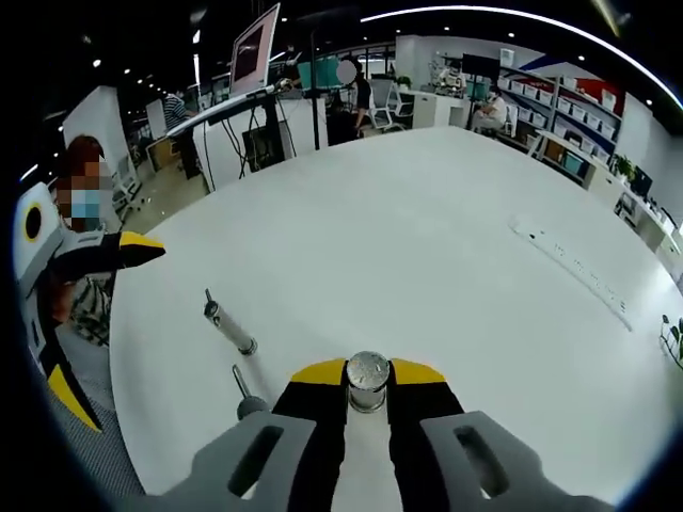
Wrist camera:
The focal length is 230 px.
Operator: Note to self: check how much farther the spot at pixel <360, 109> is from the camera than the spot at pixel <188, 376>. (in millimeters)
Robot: 1724
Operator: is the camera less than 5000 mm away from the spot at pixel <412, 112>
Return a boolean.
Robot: true
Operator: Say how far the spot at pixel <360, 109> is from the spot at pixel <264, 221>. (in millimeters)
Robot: 2139
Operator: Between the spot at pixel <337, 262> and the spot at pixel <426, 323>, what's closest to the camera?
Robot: spot at pixel <426, 323>
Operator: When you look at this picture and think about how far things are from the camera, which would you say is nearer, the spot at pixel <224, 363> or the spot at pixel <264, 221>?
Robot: spot at pixel <224, 363>
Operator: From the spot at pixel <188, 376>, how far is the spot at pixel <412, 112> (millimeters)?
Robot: 3626
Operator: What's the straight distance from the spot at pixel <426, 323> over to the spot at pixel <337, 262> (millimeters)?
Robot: 109
